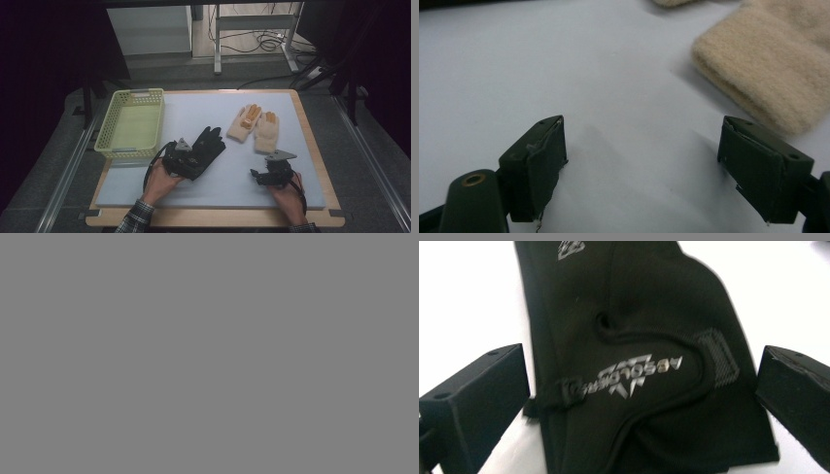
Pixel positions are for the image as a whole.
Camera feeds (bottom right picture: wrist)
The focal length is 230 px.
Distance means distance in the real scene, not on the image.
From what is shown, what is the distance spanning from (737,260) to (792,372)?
14.3 cm

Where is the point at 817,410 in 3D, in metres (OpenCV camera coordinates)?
(0.050, 0.014, 0.059)

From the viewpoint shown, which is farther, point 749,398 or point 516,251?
point 516,251

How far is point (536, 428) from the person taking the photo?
11.5cm

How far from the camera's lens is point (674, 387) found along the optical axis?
0.089 meters

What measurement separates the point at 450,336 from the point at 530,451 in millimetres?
85

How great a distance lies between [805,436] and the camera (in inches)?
2.45

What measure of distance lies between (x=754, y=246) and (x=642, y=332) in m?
0.153

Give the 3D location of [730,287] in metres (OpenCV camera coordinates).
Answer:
(0.078, -0.051, 0.167)

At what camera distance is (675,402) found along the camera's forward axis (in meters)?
0.087

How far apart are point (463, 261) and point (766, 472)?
0.757 ft

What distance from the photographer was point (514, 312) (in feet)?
0.485

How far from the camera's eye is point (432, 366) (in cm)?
13.1

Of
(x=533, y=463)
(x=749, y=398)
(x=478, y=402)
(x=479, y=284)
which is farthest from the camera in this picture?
(x=479, y=284)

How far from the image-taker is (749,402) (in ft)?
0.288

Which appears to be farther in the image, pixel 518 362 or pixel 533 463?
pixel 533 463

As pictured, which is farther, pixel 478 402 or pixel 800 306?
pixel 800 306

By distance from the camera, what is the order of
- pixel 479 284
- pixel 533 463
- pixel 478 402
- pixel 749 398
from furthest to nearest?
pixel 479 284
pixel 533 463
pixel 749 398
pixel 478 402

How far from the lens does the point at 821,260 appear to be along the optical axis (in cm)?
18.6

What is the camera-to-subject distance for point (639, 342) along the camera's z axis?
0.100 m

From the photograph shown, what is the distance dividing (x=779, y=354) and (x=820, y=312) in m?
0.135

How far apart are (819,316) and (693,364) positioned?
0.136 meters

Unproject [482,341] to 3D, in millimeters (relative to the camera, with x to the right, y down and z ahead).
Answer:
(-86, -10, 139)
